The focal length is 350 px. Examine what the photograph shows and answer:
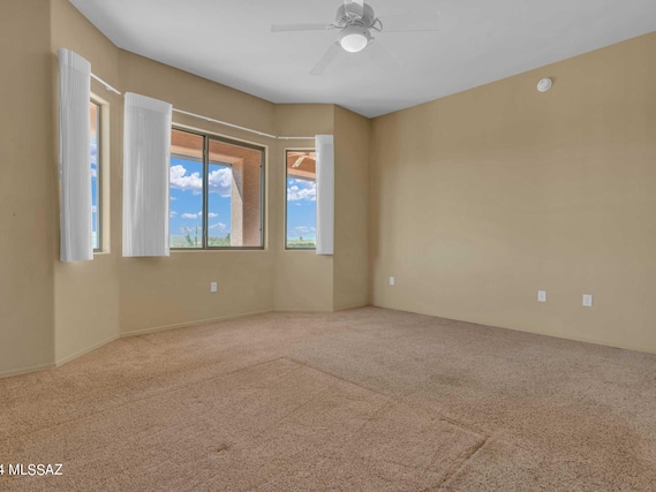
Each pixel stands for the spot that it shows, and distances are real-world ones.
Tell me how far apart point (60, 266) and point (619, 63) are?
17.4 feet

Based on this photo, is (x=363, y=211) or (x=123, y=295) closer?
(x=123, y=295)

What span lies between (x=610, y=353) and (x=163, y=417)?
3.67m

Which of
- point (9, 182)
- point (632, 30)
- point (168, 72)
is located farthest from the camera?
point (168, 72)

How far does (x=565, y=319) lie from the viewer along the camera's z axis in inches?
143

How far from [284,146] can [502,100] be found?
2806mm

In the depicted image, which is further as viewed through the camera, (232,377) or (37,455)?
(232,377)

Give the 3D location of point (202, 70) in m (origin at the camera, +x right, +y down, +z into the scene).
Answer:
(-1.42, -1.98, 3.97)

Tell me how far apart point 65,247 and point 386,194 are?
13.1 feet

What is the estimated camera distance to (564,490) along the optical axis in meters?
1.39

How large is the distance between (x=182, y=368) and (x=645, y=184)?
171 inches

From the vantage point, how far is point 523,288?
394 cm

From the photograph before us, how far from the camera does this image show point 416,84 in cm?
425

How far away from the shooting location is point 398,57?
3606 millimetres

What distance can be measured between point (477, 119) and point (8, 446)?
16.3 feet

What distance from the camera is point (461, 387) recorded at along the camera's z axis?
239 cm

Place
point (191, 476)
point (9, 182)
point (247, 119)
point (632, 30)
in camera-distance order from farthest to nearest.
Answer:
point (247, 119)
point (632, 30)
point (9, 182)
point (191, 476)

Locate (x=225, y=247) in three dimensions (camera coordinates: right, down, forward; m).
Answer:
(-1.31, 0.01, 4.50)

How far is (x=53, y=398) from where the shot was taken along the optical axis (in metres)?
2.23

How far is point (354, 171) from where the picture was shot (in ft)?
17.3

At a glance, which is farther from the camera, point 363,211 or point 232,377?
point 363,211

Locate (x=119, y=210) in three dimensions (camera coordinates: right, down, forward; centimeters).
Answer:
(-211, -36, 357)

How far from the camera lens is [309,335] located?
371cm
